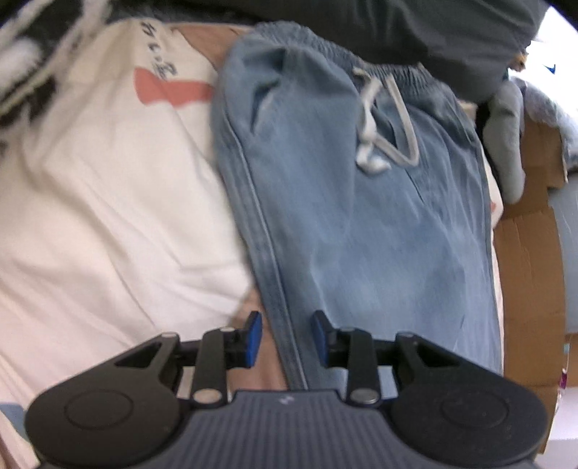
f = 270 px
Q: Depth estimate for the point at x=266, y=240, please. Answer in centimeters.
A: approximately 15.9 cm
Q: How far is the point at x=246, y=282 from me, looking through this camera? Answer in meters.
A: approximately 0.159 m
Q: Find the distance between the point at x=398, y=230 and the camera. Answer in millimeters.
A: approximately 244 mm
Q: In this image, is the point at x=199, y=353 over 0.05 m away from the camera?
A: yes
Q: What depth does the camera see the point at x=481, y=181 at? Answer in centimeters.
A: approximately 36.1 cm
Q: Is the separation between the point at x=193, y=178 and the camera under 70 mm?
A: no
